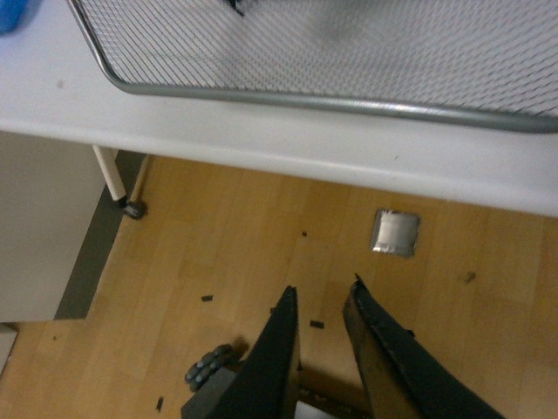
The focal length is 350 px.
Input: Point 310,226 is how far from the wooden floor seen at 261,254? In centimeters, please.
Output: Roughly 17.3 cm.
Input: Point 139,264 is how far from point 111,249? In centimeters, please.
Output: Roughly 15.4 cm.
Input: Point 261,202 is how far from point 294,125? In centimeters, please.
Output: Roughly 82.2 cm.
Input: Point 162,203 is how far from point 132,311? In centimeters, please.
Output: Roughly 38.0 cm.
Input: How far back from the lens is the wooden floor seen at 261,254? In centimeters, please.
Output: Roughly 104.4 cm.
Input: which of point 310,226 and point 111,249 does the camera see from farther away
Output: Point 111,249.
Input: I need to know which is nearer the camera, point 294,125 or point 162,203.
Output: Point 294,125.
